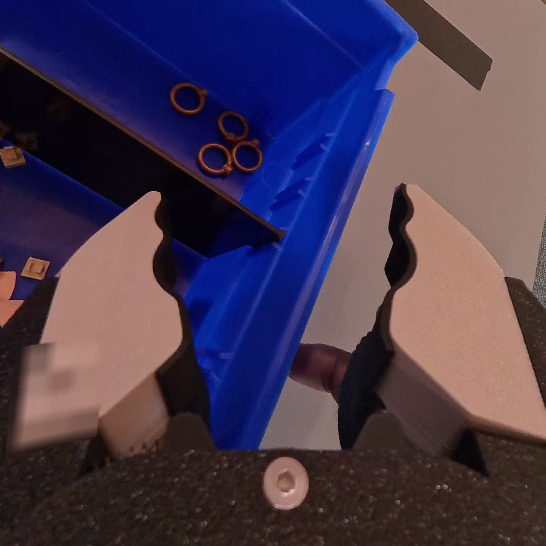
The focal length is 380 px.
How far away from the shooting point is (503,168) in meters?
0.296

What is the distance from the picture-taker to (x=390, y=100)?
0.129m

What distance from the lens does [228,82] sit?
0.623ft

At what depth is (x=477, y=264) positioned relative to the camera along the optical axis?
9.0cm

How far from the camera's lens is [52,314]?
8.1 centimetres

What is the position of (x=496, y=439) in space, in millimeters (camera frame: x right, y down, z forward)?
(35, 25, 61)

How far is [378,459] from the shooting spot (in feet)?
0.182

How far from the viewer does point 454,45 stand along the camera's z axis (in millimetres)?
299

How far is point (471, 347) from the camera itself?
0.073 m

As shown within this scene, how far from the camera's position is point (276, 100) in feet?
0.617

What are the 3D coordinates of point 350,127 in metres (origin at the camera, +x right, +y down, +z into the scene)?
(0.030, -0.057, 0.136)

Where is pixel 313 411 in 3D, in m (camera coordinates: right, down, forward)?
(0.022, 0.067, 0.206)
